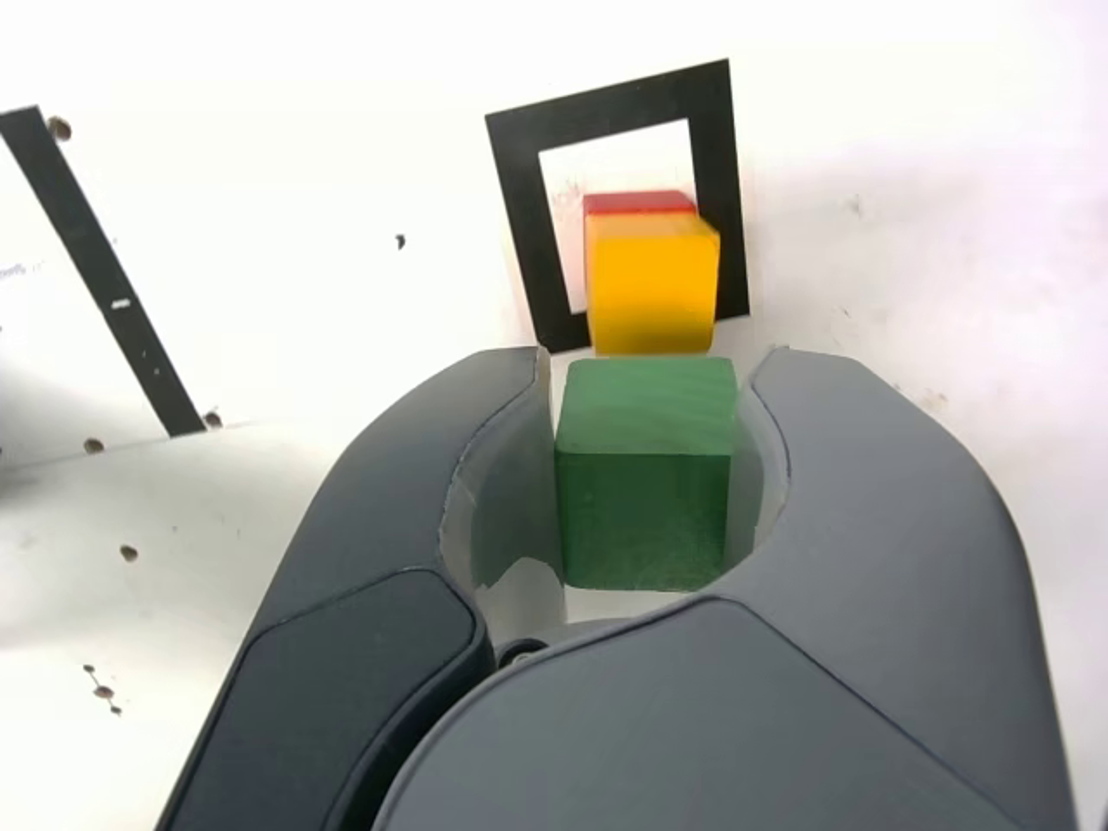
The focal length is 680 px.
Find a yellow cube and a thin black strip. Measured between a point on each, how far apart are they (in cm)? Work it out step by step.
Yellow cube: at (651, 264), depth ≈ 20.6 cm
Thin black strip: at (28, 139), depth ≈ 26.9 cm
Gap in the image plane ≈ 24.9 cm
Depth gap = 26.9 - 20.6 = 6.3 cm
Total distance = √(gap in the image plane² + depth gap²) = √(24.9² + 6.3²) = 25.7 cm
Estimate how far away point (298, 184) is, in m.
0.28
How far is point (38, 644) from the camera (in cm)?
39.4
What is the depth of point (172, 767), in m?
0.45
